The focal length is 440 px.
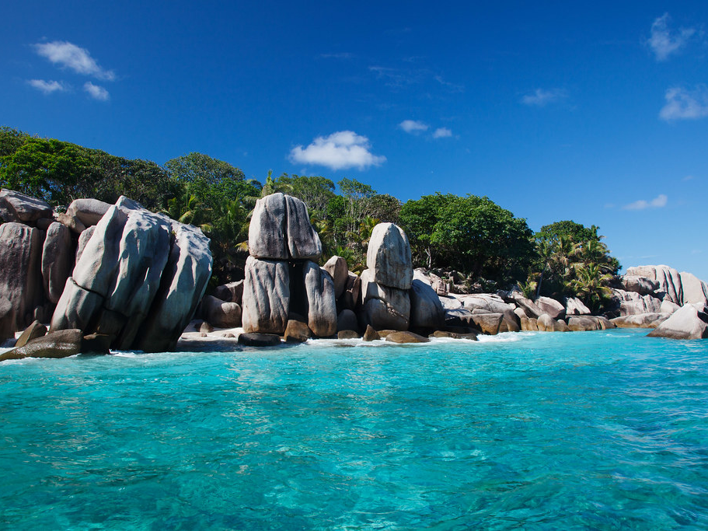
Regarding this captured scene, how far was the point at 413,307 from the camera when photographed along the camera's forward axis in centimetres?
2055

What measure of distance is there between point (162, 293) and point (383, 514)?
11798mm

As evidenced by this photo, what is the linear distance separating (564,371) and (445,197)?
92.8 feet

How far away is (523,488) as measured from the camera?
4056mm

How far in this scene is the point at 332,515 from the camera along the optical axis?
359cm

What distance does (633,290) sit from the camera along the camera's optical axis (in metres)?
41.9

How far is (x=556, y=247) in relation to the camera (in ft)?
138

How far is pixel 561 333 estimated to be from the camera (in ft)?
75.1

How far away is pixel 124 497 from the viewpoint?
378 centimetres

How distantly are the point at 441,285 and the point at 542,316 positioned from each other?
21.0 ft

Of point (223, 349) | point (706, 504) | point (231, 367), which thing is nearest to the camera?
point (706, 504)

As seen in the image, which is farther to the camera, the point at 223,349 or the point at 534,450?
the point at 223,349

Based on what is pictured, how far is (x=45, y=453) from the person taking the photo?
15.6 feet

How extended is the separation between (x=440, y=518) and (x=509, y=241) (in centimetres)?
3128

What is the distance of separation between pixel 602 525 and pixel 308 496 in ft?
7.79

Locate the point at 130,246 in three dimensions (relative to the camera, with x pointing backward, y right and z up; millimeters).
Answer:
(-13039, -6636, 578)

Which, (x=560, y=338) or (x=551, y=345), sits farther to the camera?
(x=560, y=338)

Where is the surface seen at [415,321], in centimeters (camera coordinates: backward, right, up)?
(-2042, 285, -260)

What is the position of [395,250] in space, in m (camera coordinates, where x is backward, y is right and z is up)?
(-19.61, 1.84, 0.66)

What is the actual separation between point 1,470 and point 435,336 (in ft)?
53.4

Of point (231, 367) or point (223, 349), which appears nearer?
point (231, 367)

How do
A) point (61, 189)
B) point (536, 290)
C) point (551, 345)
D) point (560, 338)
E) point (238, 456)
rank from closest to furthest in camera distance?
1. point (238, 456)
2. point (551, 345)
3. point (560, 338)
4. point (61, 189)
5. point (536, 290)

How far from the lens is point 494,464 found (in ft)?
15.2
